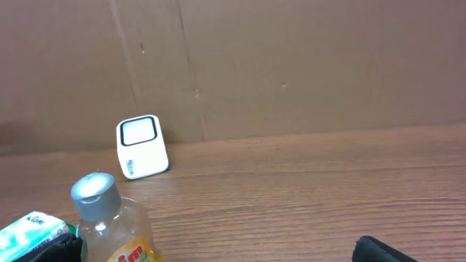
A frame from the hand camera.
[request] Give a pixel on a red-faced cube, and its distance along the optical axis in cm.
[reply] Not in view
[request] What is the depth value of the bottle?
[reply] 20.7 centimeters
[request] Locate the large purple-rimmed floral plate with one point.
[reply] No large purple-rimmed floral plate in view
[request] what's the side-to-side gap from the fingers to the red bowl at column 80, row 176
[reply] Not in this picture
